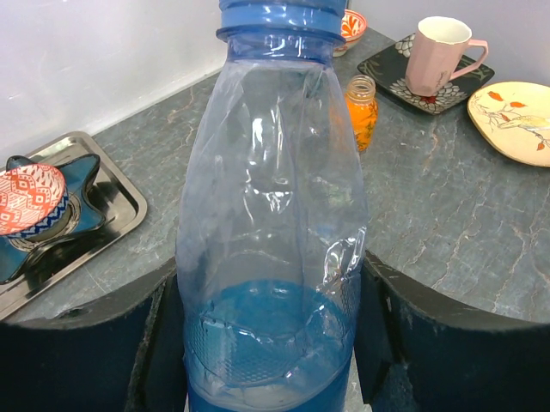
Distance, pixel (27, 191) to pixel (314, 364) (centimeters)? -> Around 56.0 centimeters, point to point.
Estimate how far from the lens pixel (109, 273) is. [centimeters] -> 45.4 centimeters from the camera.
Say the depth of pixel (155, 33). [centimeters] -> I'd estimate 59.5 centimeters.
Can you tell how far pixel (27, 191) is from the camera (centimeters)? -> Roughly 49.2 centimeters.
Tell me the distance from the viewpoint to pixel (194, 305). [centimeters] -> Around 8.2 centimeters.
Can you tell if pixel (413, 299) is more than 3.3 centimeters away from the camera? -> Yep
